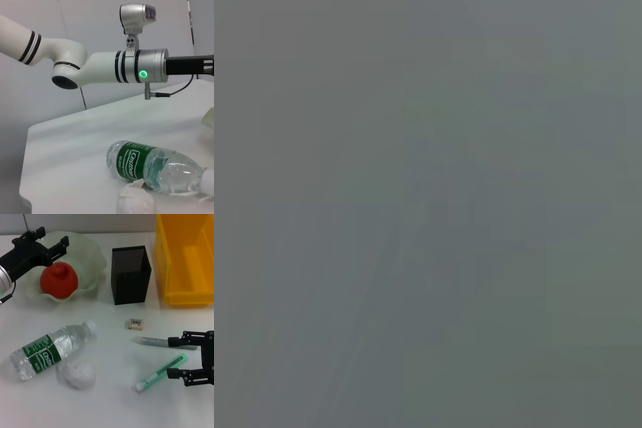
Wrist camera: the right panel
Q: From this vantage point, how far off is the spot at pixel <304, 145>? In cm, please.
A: 32.5 cm.
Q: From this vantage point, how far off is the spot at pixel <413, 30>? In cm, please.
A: 33.7 cm.
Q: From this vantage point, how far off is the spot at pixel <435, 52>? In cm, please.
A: 34.0 cm.
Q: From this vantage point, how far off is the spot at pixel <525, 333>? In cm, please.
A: 35.9 cm.
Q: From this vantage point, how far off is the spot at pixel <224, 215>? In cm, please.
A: 31.6 cm.
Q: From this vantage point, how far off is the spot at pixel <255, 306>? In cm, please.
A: 32.1 cm.
